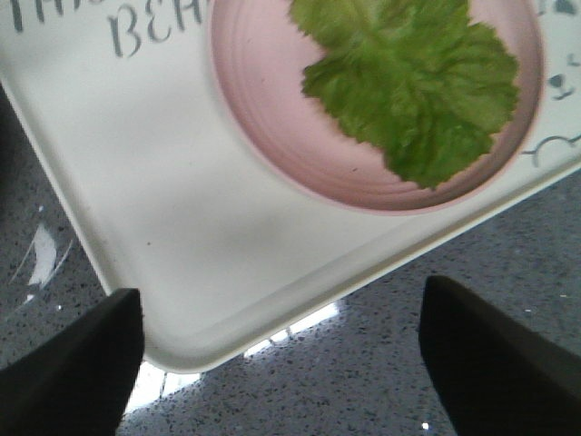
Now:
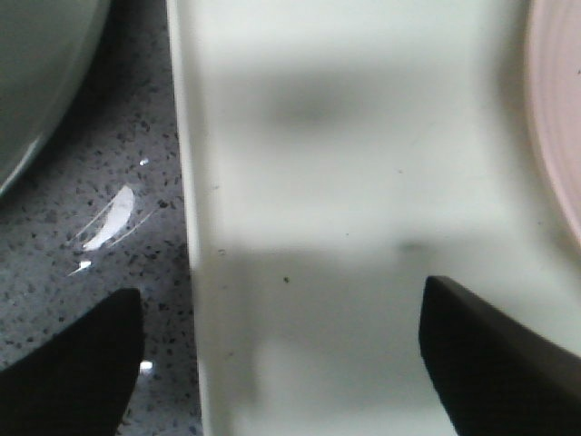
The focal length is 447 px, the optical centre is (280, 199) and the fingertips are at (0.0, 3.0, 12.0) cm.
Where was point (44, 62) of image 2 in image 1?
out of view
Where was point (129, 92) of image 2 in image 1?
[16, 173]
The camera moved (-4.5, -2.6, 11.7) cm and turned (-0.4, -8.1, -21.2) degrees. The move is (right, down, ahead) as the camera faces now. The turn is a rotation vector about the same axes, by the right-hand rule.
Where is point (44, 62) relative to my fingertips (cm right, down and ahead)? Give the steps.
In image 1: out of view, so can't triangulate
Depth by eye ≈ 13.5 cm
Right of the camera = (x - centre x) * depth / focal length = (44 - 280) * 13.5 / 447 = -7.1 cm
Down from the camera = (y - centre y) * depth / focal length = (62 - 199) * 13.5 / 447 = -4.1 cm
From the fingertips = (right, down, depth) - fingertips = (-7.1, -4.1, 13.5) - (0.0, 3.0, 12.0) = (-7.1, -7.1, 1.5) cm
Would the fingertips close on that exact spot? no
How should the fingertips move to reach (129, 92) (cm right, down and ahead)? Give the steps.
In image 1: (16, 173)
Lens distortion: small, but there's too little parallax to triangulate reliably
Depth by eye ≈ 15.1 cm
Right of the camera = (x - centre x) * depth / focal length = (129 - 280) * 15.1 / 447 = -5.1 cm
Down from the camera = (y - centre y) * depth / focal length = (92 - 199) * 15.1 / 447 = -3.6 cm
From the fingertips = (right, down, depth) - fingertips = (-5.1, -3.6, 15.1) - (0.0, 3.0, 12.0) = (-5.1, -6.6, 3.1) cm
Would the fingertips close on that exact spot? no
